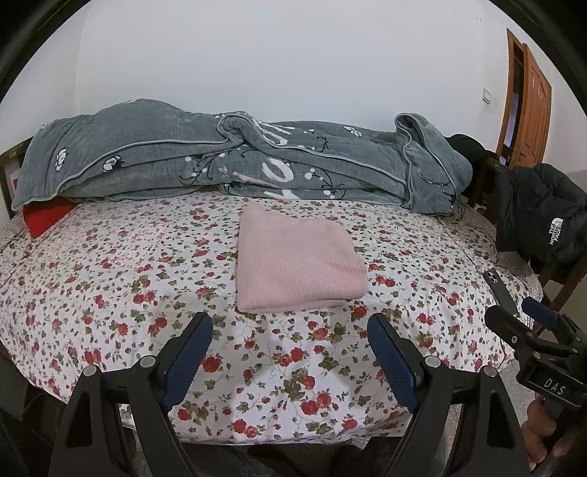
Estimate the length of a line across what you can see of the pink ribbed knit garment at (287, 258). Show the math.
Actual size: about 20.3 cm
Opposite edges: (237, 258), (360, 258)
Apparent size = 360 - 237 = 123 px
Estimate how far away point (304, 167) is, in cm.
63.2
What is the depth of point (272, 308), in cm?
31.8
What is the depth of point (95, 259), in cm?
35.9
